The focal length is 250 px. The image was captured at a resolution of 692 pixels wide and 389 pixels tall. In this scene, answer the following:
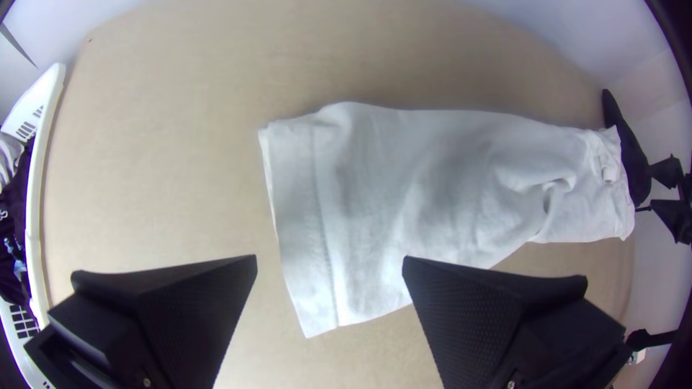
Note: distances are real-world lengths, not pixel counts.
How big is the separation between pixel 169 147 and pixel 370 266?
164mm

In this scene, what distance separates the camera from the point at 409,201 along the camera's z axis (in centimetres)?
13.7

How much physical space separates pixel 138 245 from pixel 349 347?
0.170 meters

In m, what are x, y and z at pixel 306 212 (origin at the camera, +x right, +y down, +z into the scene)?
(-0.013, 0.007, 0.143)

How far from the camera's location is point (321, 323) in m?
0.149

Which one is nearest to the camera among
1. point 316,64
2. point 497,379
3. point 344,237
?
point 497,379

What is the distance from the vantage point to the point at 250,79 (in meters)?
0.168

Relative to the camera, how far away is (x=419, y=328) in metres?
0.159

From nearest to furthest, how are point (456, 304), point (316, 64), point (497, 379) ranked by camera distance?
point (497, 379) → point (456, 304) → point (316, 64)

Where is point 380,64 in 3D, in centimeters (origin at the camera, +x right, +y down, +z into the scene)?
(4.4, -11.4, 18.5)

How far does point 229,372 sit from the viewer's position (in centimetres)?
13.8

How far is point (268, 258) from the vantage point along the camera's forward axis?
0.503 ft

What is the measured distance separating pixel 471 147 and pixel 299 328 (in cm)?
17.1

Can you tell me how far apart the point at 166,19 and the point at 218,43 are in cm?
9.4

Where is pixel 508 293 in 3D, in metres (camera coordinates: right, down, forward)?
(0.043, 0.023, 0.045)

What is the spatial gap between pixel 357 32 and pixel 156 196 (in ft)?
0.706

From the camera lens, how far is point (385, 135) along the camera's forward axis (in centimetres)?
14.0

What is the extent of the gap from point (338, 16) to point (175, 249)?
9.45 inches

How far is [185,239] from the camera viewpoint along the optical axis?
14.8cm

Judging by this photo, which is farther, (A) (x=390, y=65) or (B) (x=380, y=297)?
(A) (x=390, y=65)

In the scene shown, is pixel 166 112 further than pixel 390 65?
No

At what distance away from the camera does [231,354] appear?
0.460ft

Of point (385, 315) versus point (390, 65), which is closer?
point (385, 315)
